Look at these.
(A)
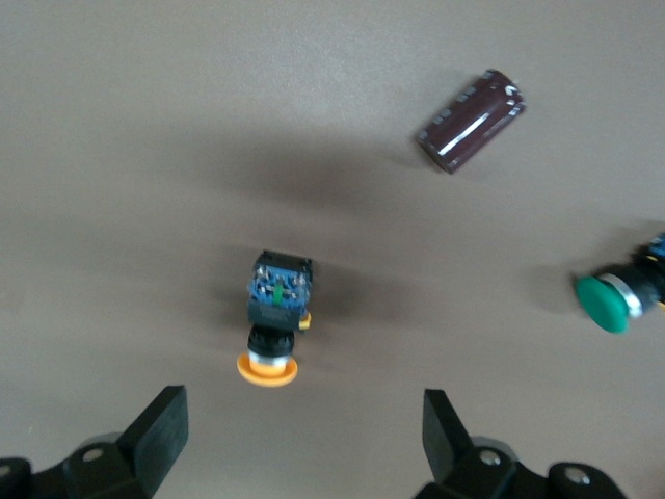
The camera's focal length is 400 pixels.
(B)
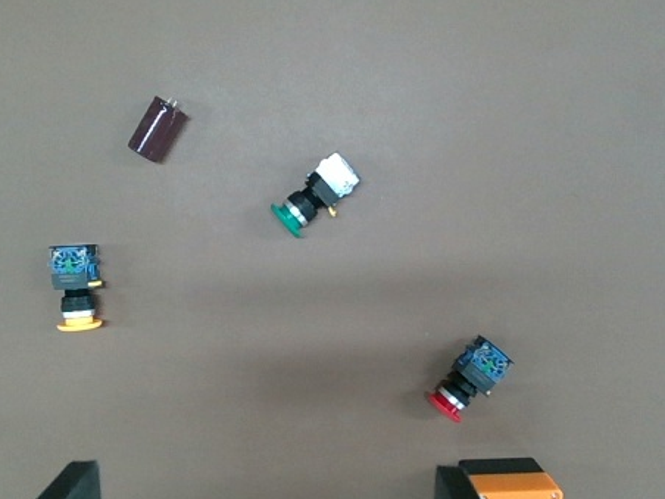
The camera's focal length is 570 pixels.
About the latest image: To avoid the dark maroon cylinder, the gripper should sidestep right.
